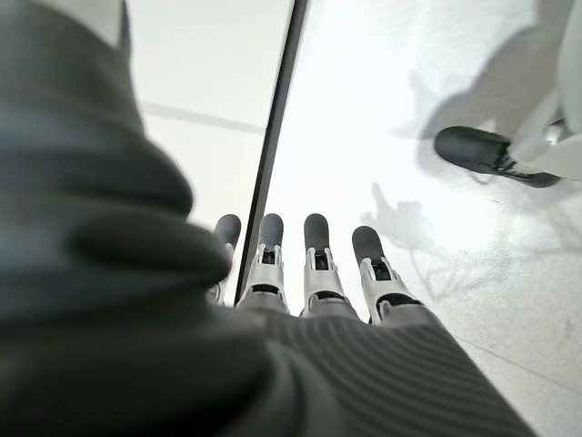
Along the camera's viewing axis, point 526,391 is 452 mm out.
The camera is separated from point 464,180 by 460 mm.
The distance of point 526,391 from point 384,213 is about 390 mm.
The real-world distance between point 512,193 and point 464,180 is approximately 69 mm.
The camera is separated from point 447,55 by 446 mm.
